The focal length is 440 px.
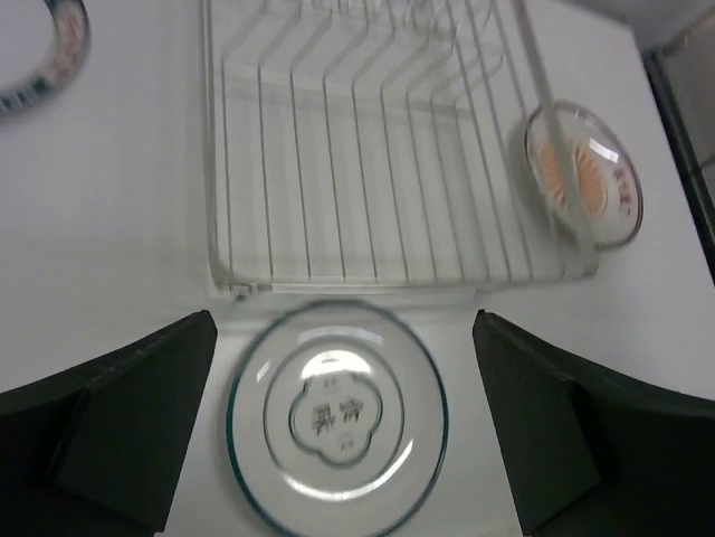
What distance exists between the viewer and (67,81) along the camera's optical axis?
0.331m

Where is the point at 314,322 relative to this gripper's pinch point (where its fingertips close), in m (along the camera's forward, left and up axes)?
(0.204, 0.031, -0.025)

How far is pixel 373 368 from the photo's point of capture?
0.363 m

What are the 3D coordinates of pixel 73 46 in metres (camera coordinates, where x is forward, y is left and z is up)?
(0.336, 0.224, 0.172)

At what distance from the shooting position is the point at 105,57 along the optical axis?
348 millimetres

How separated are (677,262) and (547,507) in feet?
2.142

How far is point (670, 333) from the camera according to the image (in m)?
0.549

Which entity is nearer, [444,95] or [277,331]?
[277,331]

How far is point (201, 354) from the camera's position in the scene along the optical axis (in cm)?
13.9

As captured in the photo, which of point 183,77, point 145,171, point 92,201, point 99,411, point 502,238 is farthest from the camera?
point 502,238

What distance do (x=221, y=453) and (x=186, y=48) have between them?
1.102 feet

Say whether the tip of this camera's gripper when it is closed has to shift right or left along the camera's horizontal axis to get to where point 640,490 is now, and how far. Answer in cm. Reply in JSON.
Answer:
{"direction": "right", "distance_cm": 4.8}

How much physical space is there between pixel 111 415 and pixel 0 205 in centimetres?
28.6

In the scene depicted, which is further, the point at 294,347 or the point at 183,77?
the point at 183,77

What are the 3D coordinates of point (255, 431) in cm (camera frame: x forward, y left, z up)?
(31.0, 7.6, -11.5)

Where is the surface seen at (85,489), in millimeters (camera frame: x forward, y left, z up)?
(81, 51, -41)

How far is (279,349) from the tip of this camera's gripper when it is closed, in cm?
20.0

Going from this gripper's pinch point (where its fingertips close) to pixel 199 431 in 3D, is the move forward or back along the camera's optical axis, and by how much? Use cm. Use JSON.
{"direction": "forward", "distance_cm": 14.9}

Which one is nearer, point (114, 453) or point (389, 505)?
point (114, 453)

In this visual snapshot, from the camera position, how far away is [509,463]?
11.8 cm

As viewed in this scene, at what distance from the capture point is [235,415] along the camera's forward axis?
307 mm

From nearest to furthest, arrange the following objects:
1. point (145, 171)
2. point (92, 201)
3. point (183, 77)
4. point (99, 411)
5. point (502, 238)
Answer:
1. point (99, 411)
2. point (92, 201)
3. point (145, 171)
4. point (183, 77)
5. point (502, 238)

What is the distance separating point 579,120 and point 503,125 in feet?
0.497

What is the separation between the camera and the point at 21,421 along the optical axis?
0.216 feet

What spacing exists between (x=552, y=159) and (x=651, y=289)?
0.698ft

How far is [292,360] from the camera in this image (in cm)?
33.7

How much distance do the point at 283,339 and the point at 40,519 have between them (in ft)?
0.878
